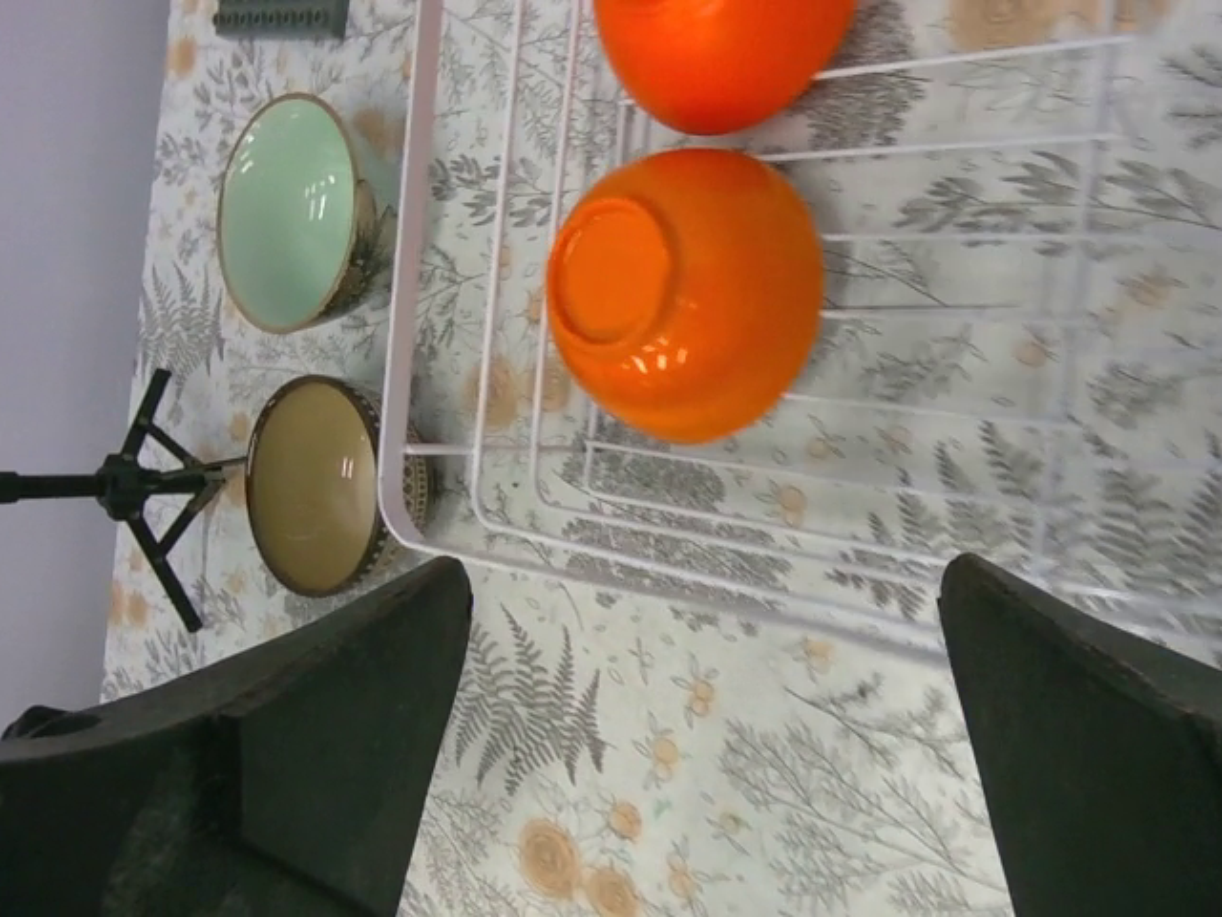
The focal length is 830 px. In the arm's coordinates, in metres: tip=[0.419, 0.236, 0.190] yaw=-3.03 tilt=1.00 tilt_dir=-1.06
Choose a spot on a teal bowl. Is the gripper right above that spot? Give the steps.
Teal bowl: at (310, 186)
Going straight down, the gripper lands at: (965, 520)
Error right in the image ≈ -0.341 m
Error up in the image ≈ 0.176 m
Image right, in the arm's axes = (cos(yaw), sin(yaw)) = (cos(-3.03), sin(-3.03)) = (-0.994, -0.111)
Image up, in the arm's axes = (-sin(yaw), cos(yaw)) = (0.111, -0.994)
Move = error right × image right + error up × image up = -0.341 × (-0.994, -0.111) + 0.176 × (0.111, -0.994) = (0.358, -0.137) m
Goal = tip + move = (0.419, 0.236) + (0.358, -0.137) = (0.777, 0.099) m
Length of the move = √(0.358² + (-0.137)²) = 0.383 m
Lined up (within 0.02 m)? 0.383 ≥ 0.02, so no
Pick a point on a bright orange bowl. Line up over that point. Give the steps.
Bright orange bowl: at (686, 258)
Going straight down, the gripper lands at: (965, 520)
Error right in the image ≈ -0.072 m
Error up in the image ≈ 0.090 m
Image right, in the arm's axes = (cos(yaw), sin(yaw)) = (cos(-3.03), sin(-3.03)) = (-0.994, -0.111)
Image up, in the arm's axes = (-sin(yaw), cos(yaw)) = (0.111, -0.994)
Move = error right × image right + error up × image up = -0.072 × (-0.994, -0.111) + 0.090 × (0.111, -0.994) = (0.082, -0.081) m
Goal = tip + move = (0.419, 0.236) + (0.082, -0.081) = (0.501, 0.155) m
Length of the move = √(0.082² + (-0.081)²) = 0.115 m
Already lined up (within 0.02 m)? 0.115 ≥ 0.02, so no
